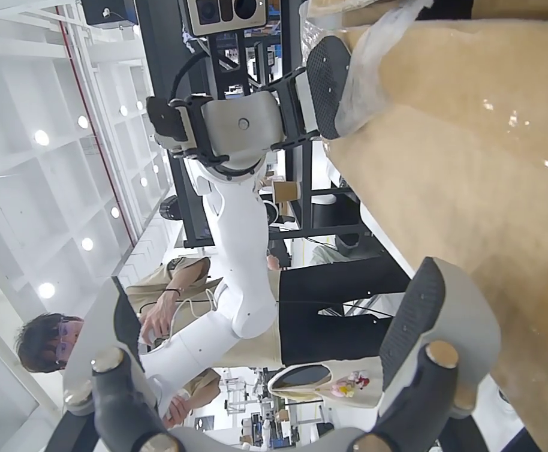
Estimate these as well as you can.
Does the spot at (439, 98) lie beyond 20cm of the camera?
[a] No
[b] Yes
a
In this picture, how far from the camera is the spot at (288, 330)?
[a] 96.2cm
[b] 191.5cm
[c] 48.3cm
[d] 24.2cm
a
please estimate depth for the spot at (43, 60)
[a] 435.1cm
[b] 200.0cm
a
Check if the spot at (147, 404) is closer to camera than the spot at (487, 209).
[a] No
[b] Yes
b
Checking: how far is the spot at (97, 255) from my camera right now?
[a] 486.0cm
[b] 263.3cm
a
Quick check: how far is the spot at (43, 60) from the spot at (276, 352)?
[a] 565.6cm
[b] 263.1cm
[c] 1216.3cm
a
